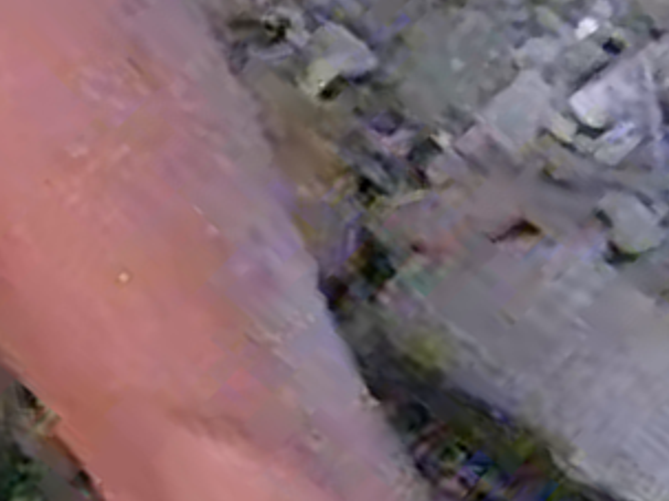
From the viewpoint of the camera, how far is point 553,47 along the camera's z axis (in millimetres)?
501

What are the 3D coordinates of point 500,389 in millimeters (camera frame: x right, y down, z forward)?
(41, 34, 401)

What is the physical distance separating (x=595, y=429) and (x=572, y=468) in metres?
0.011

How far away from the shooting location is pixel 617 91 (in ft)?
1.568

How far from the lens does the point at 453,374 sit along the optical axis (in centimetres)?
40.7

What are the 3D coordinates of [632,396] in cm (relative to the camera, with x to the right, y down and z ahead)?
(7.2, 3.5, 39.2)

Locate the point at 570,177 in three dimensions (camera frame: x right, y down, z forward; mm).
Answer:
(68, -21, 470)

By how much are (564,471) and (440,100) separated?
0.513 feet

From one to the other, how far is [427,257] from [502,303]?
0.030 metres

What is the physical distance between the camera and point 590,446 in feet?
1.271

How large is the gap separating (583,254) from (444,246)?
0.124 ft

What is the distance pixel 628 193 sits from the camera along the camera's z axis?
0.452 meters

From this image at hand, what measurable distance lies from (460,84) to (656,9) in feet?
0.211

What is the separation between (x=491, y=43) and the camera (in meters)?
0.512

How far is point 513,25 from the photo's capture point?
515mm

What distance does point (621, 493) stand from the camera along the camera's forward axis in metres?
0.381

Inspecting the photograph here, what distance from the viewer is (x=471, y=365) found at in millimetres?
407

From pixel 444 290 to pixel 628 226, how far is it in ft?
0.185
